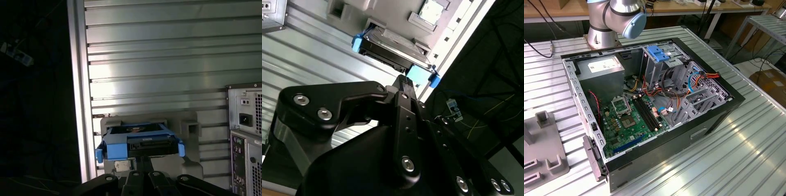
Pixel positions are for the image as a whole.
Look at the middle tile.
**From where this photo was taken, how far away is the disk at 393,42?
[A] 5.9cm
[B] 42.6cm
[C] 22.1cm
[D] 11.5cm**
[C]

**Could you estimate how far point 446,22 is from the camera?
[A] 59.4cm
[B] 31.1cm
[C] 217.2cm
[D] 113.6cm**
[B]

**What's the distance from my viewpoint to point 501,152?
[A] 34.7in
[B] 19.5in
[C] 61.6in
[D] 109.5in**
[C]

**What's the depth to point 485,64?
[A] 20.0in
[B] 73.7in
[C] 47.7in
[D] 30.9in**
[C]

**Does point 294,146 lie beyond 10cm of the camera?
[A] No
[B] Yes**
[A]

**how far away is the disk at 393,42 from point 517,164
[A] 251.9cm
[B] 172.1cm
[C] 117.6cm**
[B]

